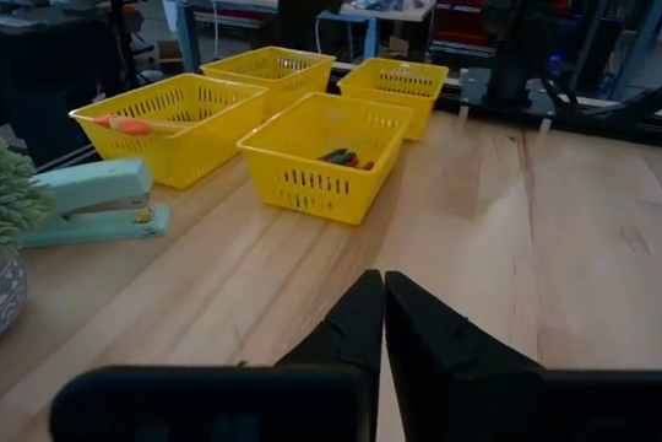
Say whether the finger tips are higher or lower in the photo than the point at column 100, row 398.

higher

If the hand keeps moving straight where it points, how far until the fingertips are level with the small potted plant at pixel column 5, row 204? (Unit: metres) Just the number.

0.077

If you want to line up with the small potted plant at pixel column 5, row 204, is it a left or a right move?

left

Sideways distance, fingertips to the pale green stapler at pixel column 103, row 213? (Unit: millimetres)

left 190

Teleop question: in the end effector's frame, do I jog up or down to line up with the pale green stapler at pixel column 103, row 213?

down

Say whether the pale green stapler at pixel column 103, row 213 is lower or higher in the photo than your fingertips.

higher

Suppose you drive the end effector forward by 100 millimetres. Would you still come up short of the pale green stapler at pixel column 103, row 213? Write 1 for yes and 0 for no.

1

